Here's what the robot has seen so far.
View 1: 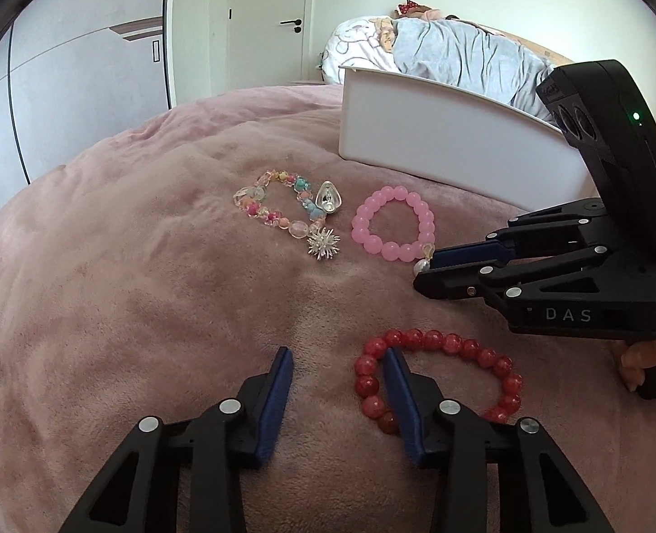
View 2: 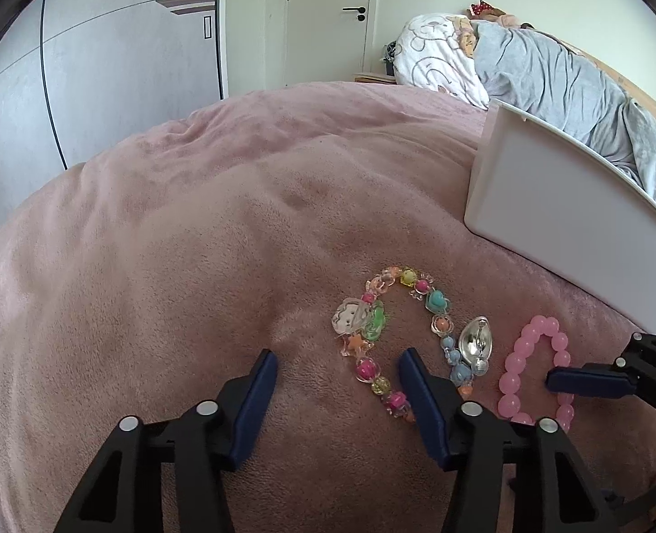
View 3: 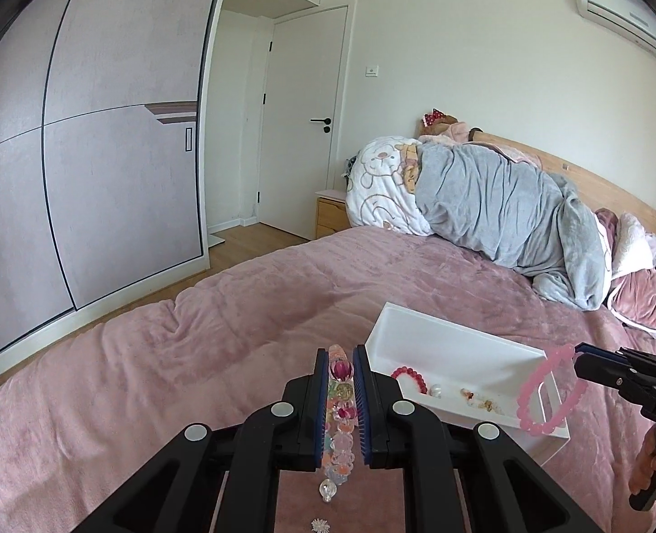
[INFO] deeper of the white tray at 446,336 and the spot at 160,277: the spot at 160,277
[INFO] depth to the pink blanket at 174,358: 36.1 cm
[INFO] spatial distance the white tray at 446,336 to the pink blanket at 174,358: 42.0 cm
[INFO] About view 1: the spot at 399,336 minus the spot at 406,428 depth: 4.6 cm
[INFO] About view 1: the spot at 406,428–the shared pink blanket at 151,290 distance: 12.7 cm
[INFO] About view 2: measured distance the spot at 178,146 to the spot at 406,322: 27.2 cm
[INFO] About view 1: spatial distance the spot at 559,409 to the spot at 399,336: 9.4 cm
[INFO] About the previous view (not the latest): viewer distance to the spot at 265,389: 9.2 cm
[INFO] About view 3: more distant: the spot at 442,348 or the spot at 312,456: the spot at 442,348
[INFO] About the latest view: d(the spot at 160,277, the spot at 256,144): 151.7 cm
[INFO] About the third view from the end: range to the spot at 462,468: 4.7 cm
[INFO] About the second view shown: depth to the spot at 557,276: 16.5 cm
